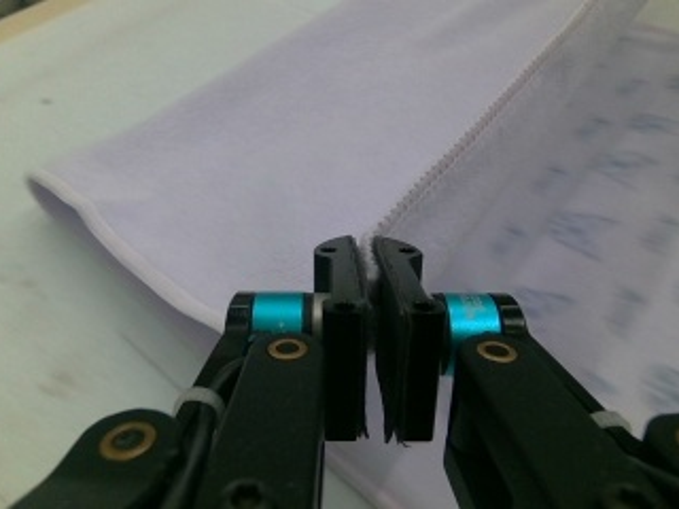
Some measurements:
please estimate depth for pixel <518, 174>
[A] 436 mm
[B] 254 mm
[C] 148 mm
[B] 254 mm
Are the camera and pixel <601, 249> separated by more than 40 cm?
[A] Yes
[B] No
[B] No
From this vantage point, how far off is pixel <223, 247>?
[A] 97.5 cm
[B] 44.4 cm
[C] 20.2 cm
[C] 20.2 cm
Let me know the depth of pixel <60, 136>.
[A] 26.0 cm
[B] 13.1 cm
[A] 26.0 cm
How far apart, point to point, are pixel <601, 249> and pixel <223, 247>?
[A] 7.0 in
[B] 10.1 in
[A] 7.0 in
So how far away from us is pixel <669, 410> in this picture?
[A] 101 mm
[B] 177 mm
[B] 177 mm
